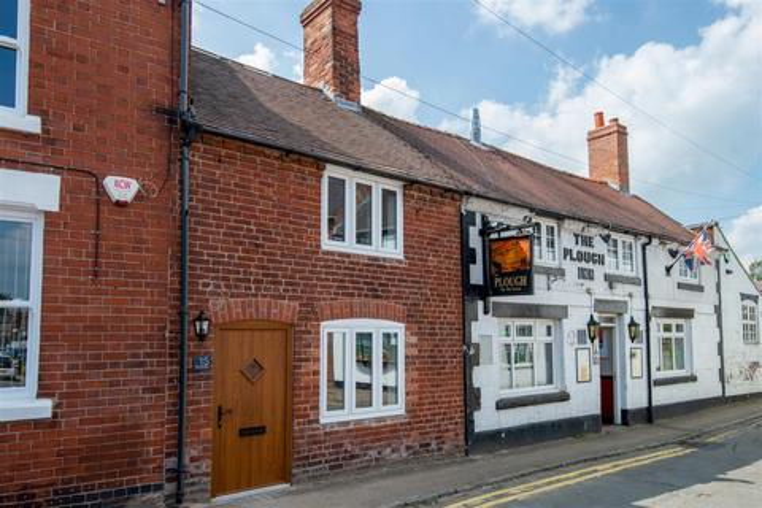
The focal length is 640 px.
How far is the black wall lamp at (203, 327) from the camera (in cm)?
792.2
